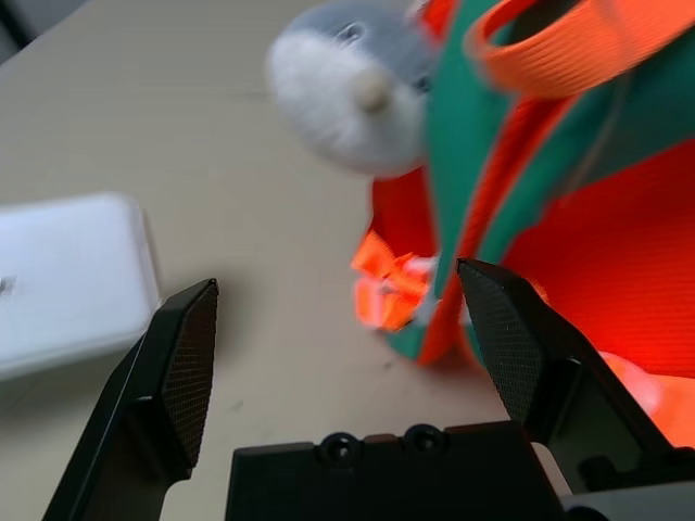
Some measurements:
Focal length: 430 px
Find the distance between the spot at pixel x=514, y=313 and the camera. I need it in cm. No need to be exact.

10 cm

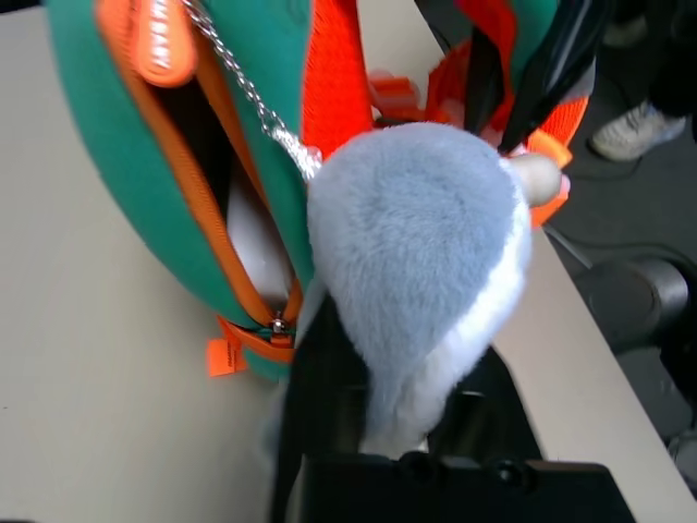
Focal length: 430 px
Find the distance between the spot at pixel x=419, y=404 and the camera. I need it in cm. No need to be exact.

8 cm

